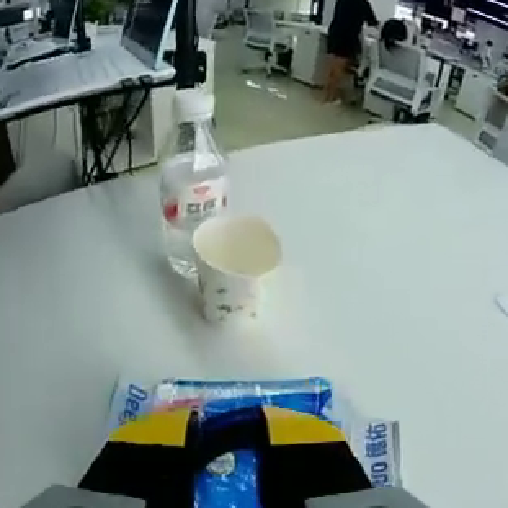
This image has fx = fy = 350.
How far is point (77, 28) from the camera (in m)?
1.01
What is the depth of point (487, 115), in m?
1.74
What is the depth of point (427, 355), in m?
0.28
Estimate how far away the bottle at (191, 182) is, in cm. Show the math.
Physical size ≈ 5.5 cm
Opposite edges: (160, 182), (227, 182)
Size in the image = 227 − 160 = 67 px
Depth = focal length × physical size ÷ size in the image = 350 × 5.5 ÷ 67 = 28.7 cm
